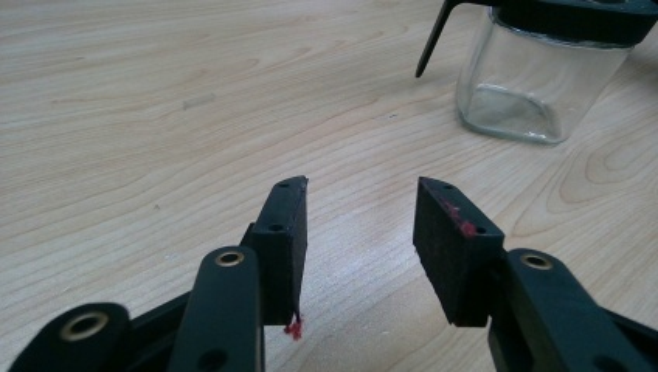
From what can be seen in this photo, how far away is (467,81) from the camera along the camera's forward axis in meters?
0.215

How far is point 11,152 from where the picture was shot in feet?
0.588

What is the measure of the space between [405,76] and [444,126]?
0.067 m

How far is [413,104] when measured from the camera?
0.792 ft

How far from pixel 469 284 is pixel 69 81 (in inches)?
10.98

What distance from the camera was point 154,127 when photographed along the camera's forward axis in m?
0.202

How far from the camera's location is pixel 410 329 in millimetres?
129

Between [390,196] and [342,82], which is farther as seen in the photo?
[342,82]

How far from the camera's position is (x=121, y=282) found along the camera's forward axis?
13.4 centimetres

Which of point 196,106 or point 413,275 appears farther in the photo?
point 196,106

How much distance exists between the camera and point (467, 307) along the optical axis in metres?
0.076

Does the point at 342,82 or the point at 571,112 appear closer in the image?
the point at 571,112

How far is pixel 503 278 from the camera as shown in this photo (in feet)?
0.224

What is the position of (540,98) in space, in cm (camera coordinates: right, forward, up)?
(12.4, 19.6, 5.2)

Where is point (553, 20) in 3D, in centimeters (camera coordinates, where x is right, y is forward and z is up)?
(11.0, 16.5, 8.2)

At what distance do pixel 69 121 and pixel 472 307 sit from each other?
236mm

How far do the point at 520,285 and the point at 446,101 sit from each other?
0.211m
